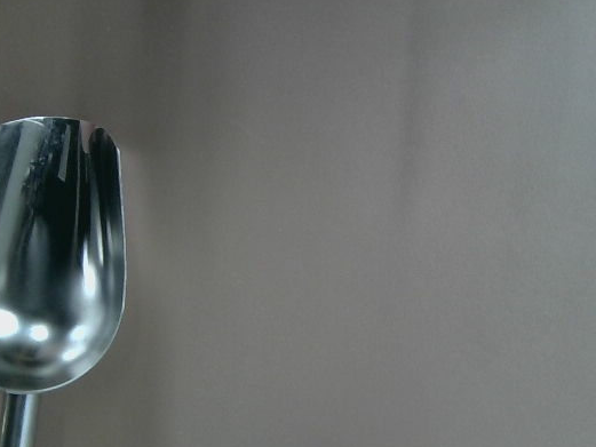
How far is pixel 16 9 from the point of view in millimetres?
296

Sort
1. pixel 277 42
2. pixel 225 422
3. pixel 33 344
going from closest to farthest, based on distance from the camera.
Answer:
1. pixel 33 344
2. pixel 277 42
3. pixel 225 422

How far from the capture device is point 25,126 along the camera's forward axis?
29.0cm

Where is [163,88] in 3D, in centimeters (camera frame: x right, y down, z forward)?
(-7.8, -7.8, 30.8)

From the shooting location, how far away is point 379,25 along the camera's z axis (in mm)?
315

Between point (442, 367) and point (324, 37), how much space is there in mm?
219

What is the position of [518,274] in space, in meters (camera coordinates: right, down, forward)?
(0.141, 0.033, 0.341)

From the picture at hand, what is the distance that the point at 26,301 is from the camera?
0.927 ft

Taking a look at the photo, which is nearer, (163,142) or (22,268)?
(22,268)

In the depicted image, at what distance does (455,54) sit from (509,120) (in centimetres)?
5.2

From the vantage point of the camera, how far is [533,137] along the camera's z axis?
33.1 cm

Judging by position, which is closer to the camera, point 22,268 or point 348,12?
point 22,268

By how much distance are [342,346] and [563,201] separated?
0.167 meters

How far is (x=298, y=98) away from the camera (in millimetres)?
315

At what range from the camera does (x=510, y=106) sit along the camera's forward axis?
0.328 metres

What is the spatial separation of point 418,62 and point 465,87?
0.033 m

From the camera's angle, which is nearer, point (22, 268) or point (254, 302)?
point (22, 268)

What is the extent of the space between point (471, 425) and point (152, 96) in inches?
11.49

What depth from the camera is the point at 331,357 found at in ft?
1.101

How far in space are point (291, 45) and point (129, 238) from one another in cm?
14.9

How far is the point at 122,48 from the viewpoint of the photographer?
303 millimetres

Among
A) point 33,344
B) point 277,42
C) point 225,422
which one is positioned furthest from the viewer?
point 225,422

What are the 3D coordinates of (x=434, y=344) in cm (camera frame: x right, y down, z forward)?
(8.8, 7.8, 34.1)
